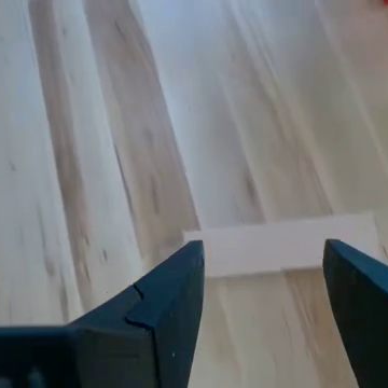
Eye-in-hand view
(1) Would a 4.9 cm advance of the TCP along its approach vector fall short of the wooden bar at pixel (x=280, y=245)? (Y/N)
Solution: Y
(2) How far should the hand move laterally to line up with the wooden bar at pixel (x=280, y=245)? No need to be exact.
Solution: right by 2 cm
